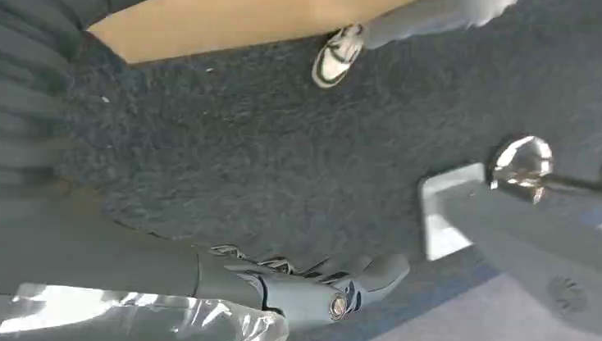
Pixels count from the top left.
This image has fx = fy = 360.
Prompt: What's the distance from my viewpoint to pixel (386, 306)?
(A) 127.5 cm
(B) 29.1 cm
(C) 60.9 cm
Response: A

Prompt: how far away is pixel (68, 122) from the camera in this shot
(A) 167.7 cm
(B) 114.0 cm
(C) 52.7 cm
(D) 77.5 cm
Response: D

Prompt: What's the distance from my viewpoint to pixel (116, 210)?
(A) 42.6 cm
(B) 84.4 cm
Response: B

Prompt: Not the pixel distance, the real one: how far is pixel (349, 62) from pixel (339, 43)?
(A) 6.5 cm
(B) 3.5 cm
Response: A

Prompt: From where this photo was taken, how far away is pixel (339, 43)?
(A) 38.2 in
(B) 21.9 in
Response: A

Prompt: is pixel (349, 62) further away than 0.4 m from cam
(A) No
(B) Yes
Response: B

